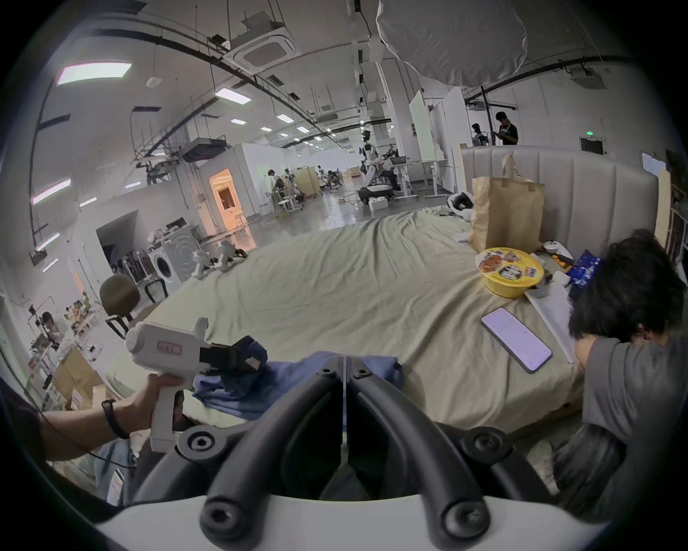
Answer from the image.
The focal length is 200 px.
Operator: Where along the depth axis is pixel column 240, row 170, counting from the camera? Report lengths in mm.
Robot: About 5965 mm.
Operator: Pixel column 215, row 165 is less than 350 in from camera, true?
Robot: Yep.
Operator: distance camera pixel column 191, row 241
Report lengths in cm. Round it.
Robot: About 237 cm.
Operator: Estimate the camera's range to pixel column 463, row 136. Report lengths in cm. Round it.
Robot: About 209 cm.
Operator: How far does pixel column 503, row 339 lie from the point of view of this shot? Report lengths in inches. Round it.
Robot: About 12 in.
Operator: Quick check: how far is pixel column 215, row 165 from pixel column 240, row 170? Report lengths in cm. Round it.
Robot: About 114 cm.
